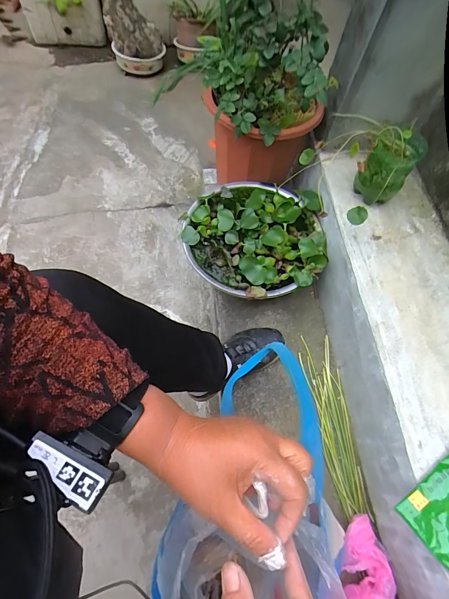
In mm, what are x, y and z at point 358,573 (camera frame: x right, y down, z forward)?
(231, 471, 560)

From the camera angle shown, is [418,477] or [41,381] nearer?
[41,381]

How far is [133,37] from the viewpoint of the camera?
1.465 meters

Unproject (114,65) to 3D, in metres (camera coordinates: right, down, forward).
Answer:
(-0.530, -1.126, 1.568)

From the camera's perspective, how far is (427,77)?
696 mm

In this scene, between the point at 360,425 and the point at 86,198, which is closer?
the point at 360,425

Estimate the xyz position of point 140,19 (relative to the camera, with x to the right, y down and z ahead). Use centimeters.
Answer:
(-34.2, -114.7, 133.4)

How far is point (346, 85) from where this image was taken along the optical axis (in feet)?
2.382

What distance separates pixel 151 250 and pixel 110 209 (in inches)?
9.39

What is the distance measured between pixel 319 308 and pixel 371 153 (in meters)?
0.364

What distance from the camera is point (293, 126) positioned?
720 millimetres

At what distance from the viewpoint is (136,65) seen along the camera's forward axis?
58.91 inches

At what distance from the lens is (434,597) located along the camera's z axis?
1.646 ft

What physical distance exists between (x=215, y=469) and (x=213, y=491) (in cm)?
1.6

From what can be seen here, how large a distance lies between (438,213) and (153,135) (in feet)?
3.605

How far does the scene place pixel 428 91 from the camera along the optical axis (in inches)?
28.39

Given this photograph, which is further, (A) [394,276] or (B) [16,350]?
(A) [394,276]

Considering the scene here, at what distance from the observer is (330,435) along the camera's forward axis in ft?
2.271

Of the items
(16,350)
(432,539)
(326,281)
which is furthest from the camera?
(326,281)

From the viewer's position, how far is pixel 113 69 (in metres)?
1.577

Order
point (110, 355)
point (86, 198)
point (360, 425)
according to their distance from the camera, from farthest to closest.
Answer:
point (86, 198) → point (360, 425) → point (110, 355)

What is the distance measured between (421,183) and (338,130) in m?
0.249

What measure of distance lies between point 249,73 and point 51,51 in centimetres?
160.2
